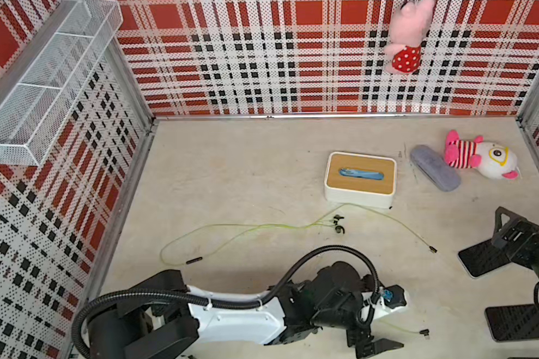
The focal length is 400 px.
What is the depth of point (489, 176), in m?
1.029
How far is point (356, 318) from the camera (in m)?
0.697
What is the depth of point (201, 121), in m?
1.274
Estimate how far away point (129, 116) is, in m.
1.183
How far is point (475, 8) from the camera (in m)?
0.999
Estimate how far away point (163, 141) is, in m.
1.189
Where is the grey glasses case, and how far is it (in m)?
(429, 162), 1.086 m
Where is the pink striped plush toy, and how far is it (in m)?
(494, 161), 1.018 m
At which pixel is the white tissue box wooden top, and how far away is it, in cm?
(370, 180), 103.7 cm
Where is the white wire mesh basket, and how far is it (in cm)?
(22, 130), 69.5 cm
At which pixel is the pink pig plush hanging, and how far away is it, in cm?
(410, 22), 92.6 cm
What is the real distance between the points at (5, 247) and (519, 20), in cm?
123.4
